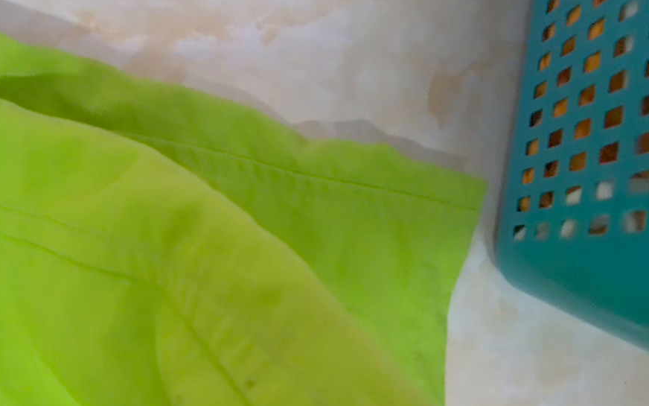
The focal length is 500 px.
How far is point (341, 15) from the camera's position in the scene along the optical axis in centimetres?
20.5

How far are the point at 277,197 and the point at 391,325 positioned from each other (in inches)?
2.69

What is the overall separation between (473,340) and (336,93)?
0.380ft

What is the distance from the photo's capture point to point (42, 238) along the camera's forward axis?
0.132 m

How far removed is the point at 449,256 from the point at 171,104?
0.125 meters

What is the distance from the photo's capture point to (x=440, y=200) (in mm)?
217

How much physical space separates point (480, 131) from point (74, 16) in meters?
0.164

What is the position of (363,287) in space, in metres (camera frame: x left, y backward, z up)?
(-0.014, -0.199, -0.033)

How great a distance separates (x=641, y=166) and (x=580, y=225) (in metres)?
0.026

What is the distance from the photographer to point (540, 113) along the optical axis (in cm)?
22.0

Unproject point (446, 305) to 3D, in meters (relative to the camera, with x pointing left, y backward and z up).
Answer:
(-0.050, -0.217, -0.042)

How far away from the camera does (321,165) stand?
0.640 feet

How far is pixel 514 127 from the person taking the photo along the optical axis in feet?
0.783

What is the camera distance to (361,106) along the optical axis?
207mm

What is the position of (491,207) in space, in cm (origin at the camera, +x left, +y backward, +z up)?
(-7.0, -23.2, -0.4)

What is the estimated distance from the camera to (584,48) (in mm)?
202

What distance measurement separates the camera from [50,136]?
0.136 meters
